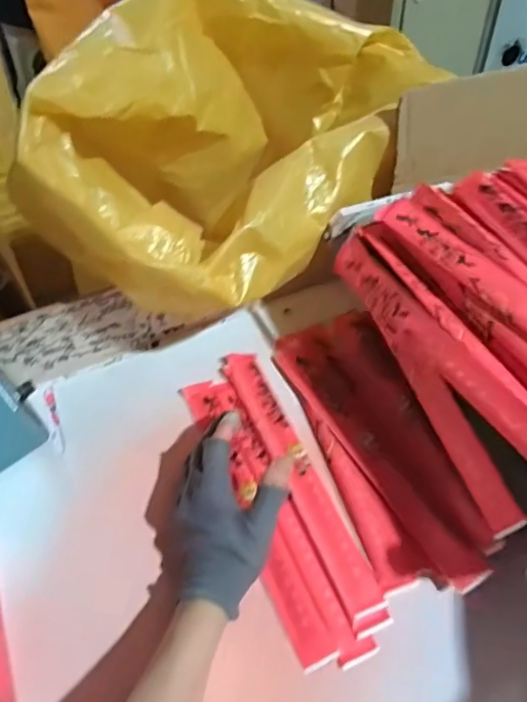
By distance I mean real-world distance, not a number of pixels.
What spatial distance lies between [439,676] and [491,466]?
0.156m

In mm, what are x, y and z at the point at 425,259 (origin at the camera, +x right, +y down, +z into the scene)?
(133, -75, 459)

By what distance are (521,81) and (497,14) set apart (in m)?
0.699

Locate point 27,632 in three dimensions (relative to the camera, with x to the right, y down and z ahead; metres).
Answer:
(-0.194, 0.232, 0.460)

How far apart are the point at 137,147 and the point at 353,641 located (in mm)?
500

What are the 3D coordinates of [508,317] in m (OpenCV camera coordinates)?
(0.178, -0.024, 0.406)

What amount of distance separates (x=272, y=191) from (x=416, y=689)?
40.3 centimetres

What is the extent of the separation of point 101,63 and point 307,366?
1.068 feet

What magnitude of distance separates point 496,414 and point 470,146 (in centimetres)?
30.1

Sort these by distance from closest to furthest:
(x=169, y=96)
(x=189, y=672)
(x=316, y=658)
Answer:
(x=189, y=672) → (x=316, y=658) → (x=169, y=96)

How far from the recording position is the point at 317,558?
1.478 feet

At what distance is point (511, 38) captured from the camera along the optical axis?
44.82 inches

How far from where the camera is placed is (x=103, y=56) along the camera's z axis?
0.463 metres

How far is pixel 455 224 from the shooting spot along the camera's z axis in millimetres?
461

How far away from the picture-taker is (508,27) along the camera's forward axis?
1.115 m

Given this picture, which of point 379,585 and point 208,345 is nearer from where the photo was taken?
point 379,585

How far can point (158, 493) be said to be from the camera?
1.681 feet

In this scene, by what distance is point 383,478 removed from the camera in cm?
48.7

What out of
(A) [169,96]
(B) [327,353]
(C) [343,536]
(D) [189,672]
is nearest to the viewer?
(D) [189,672]

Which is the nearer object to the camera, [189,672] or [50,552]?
[189,672]

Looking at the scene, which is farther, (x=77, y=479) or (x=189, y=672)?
(x=77, y=479)

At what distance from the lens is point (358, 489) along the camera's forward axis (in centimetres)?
48.7

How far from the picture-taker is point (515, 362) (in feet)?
1.350
